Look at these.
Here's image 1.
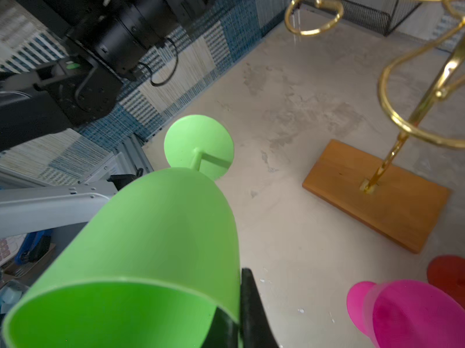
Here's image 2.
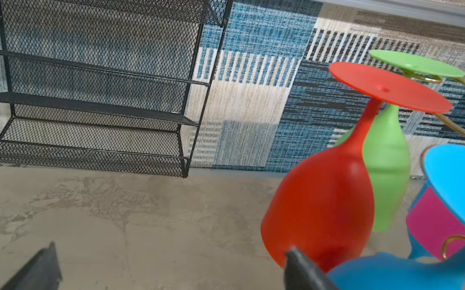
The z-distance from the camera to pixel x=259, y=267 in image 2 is 0.506 m.
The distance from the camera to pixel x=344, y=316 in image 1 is 0.324 m.
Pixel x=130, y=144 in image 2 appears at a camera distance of 0.530 m.
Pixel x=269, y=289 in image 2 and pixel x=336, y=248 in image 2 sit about 0.241 m from each other.
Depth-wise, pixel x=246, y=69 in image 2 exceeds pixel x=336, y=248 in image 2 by 0.305 m.
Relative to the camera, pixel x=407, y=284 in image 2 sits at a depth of 0.197 m.
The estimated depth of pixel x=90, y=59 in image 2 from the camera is 0.465 m.
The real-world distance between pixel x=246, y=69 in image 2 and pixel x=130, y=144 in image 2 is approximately 0.271 m.
